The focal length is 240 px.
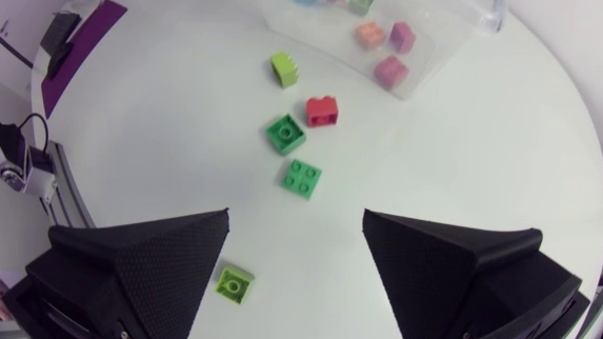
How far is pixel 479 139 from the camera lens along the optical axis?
25.6cm

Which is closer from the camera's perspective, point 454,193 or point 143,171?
point 454,193

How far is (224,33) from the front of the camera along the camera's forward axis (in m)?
0.314

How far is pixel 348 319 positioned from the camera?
225 millimetres

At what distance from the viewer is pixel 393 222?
3.21 inches

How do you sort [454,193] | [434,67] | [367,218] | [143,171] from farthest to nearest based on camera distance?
[143,171], [454,193], [434,67], [367,218]

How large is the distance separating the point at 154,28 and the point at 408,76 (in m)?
0.447

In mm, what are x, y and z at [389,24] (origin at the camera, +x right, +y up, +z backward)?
(78, 125, -170)

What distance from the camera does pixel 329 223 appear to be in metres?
0.249

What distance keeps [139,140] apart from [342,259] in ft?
1.018

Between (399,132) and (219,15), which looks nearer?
(399,132)

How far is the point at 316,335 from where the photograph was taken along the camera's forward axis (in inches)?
8.78

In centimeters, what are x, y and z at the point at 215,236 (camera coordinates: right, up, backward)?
(-3.5, -2.8, -9.0)

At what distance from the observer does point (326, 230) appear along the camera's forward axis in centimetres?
24.8

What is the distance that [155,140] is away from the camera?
0.929 ft

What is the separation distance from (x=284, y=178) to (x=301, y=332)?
0.578ft

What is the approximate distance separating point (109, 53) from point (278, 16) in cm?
38.5

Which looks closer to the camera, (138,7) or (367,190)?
(367,190)

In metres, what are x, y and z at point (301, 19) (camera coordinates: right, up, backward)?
(0.000, 0.180, -0.248)

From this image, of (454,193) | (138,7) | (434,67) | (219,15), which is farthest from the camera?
(138,7)

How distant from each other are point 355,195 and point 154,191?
0.249m

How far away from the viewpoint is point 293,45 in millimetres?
299

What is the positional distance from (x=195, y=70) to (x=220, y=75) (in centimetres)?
4.7
